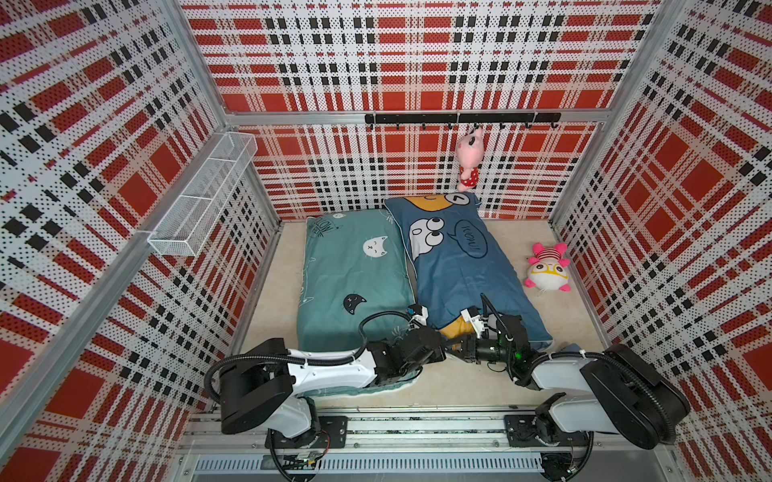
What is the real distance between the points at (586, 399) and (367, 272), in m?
0.66
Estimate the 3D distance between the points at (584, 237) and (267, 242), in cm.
124.4
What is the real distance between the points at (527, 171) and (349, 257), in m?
0.74
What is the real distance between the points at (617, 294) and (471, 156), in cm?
62.5
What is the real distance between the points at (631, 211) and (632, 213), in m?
0.006
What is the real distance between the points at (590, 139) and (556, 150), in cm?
10.4
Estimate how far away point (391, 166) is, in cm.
109.2
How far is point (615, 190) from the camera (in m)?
0.92
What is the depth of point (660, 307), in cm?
76.4
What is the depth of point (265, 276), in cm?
107.6
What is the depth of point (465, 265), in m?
0.92
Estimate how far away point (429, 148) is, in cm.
102.7
